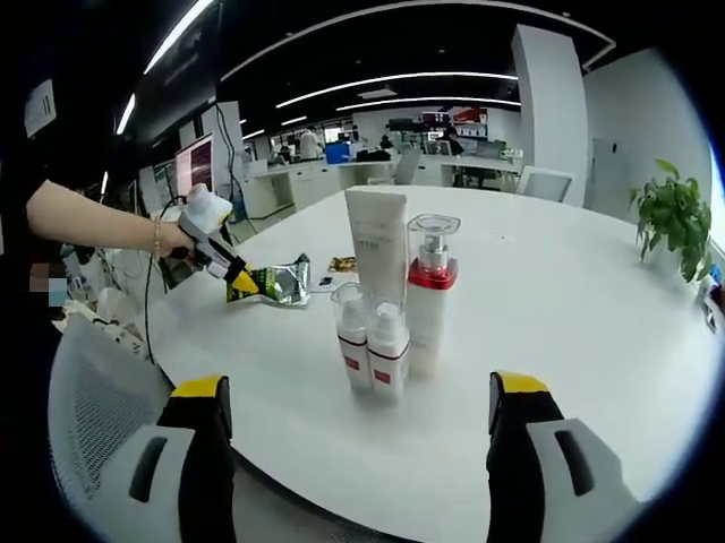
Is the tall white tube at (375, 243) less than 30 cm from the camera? yes
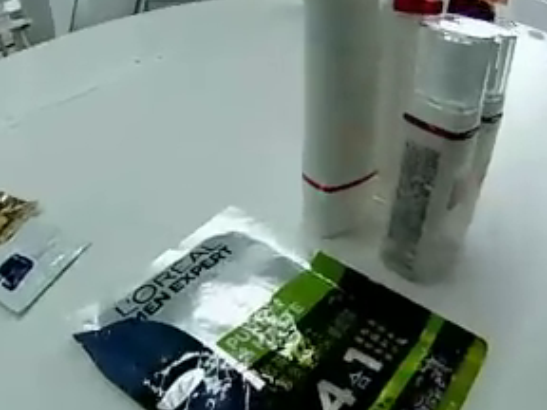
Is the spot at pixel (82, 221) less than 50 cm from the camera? yes
